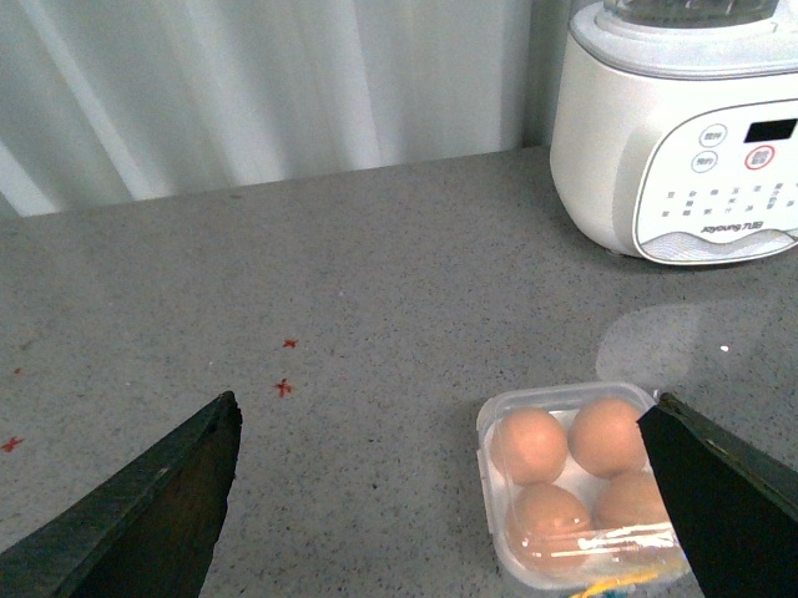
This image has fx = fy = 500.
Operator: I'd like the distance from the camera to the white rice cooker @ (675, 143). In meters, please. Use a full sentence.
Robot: The white rice cooker @ (675, 143) has a depth from the camera of 0.341 meters.
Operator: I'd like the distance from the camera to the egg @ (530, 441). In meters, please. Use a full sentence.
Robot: The egg @ (530, 441) has a depth from the camera of 0.262 meters.
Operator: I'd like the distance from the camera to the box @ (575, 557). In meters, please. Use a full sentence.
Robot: The box @ (575, 557) has a depth from the camera of 0.225 meters.
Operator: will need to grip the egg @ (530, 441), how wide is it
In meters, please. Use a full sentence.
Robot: Measured across, the egg @ (530, 441) comes to 0.040 meters.
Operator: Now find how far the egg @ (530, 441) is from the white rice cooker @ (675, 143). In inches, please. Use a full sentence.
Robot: In the real scene, the white rice cooker @ (675, 143) and the egg @ (530, 441) are separated by 9.2 inches, point to point.
